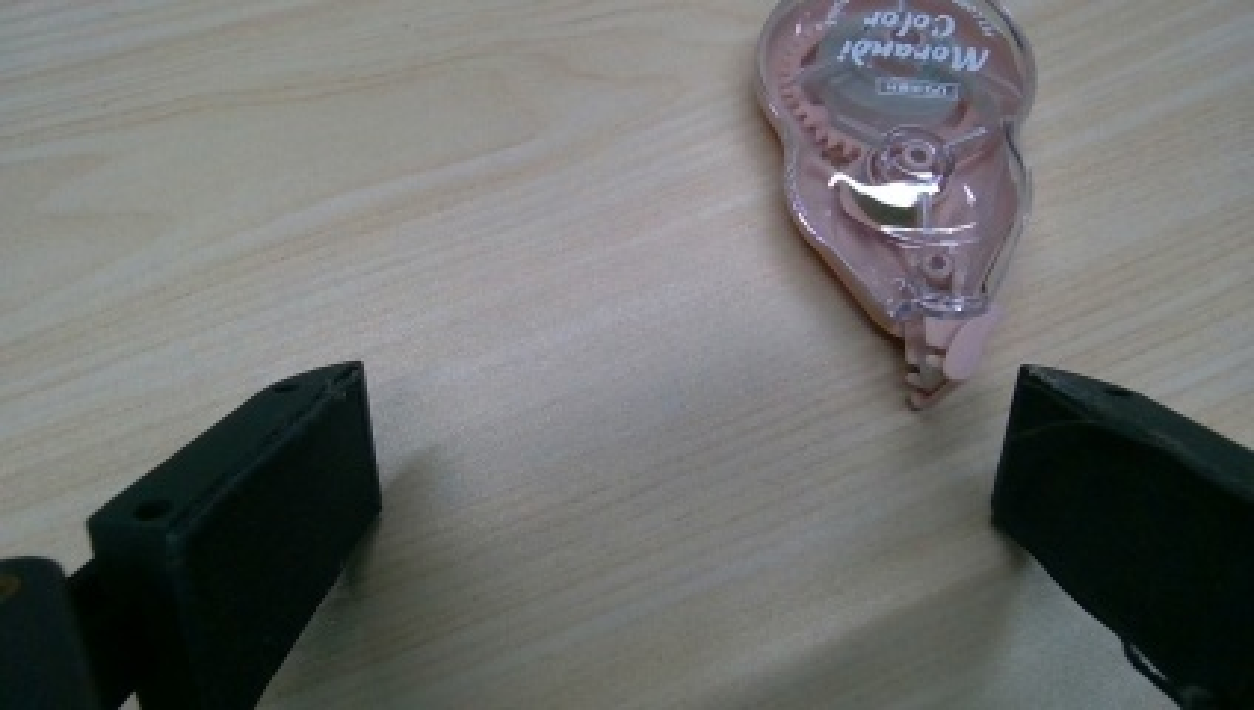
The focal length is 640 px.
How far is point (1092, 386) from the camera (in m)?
0.08
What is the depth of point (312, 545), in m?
0.07
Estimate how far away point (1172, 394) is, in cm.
10.6
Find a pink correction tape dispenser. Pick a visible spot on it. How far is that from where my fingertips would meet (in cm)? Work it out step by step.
Where the fingertips would meet: at (685, 392), depth ≈ 11.2 cm
Pink correction tape dispenser: at (894, 78), depth ≈ 12.3 cm
Forward = object depth − fingertip depth = 12.3 − 11.2 = 1.1 cm
Right of the fingertips ≈ 4.1 cm
Down from the fingertips ≈ -6.0 cm
Straight-line distance = √(forward² + right² + down²) = √(1.1² + 4.1² + (-6.0)²) = 7.3 cm
